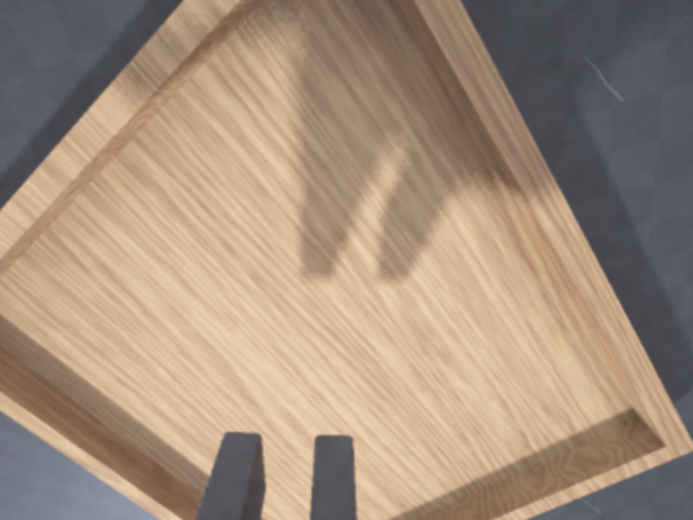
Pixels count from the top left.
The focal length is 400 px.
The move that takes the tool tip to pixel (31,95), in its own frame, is 7 cm left, 8 cm up and 4 cm forward.
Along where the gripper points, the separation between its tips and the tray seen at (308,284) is 4 cm.
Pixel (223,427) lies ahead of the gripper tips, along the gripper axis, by 4 cm.
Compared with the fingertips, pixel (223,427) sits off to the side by 3 cm left.
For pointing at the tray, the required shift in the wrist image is up.
